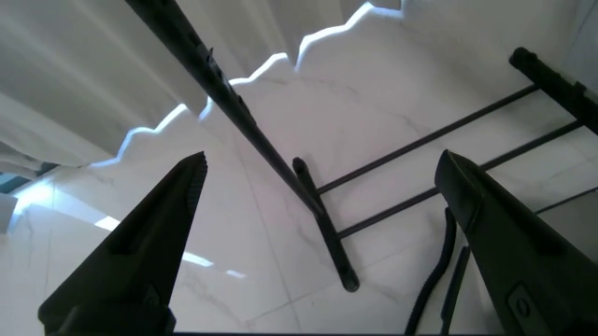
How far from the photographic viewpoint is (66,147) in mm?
1107

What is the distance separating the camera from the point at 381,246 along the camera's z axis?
0.764 m

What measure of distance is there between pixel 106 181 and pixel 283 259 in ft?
2.617

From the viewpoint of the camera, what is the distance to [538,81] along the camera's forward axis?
0.814m

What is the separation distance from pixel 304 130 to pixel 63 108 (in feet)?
2.612

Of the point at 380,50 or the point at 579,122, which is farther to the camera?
the point at 380,50

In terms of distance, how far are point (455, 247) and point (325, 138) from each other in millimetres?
469

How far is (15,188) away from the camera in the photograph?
1.276 m

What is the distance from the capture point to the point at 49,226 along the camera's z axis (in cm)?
114.8

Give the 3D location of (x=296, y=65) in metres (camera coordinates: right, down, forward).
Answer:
(0.002, -0.381, 1.126)

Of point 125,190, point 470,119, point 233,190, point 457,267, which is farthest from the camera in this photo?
point 125,190

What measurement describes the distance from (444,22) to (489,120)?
40.7 centimetres

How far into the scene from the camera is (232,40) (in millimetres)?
1032

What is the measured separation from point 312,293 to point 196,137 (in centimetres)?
69.1

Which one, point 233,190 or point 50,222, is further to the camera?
point 50,222

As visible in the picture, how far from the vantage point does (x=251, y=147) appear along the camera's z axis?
1033 mm

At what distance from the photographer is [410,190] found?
804mm

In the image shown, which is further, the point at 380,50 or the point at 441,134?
the point at 380,50

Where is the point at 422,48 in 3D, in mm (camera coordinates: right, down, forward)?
(418, -399, 997)

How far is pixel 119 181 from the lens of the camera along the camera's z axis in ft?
3.762

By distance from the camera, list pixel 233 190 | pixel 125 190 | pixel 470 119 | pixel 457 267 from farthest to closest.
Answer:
pixel 125 190 > pixel 233 190 > pixel 470 119 > pixel 457 267

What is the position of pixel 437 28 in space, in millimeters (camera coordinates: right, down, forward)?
(475, -471, 1011)

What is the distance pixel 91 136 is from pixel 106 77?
0.822 feet
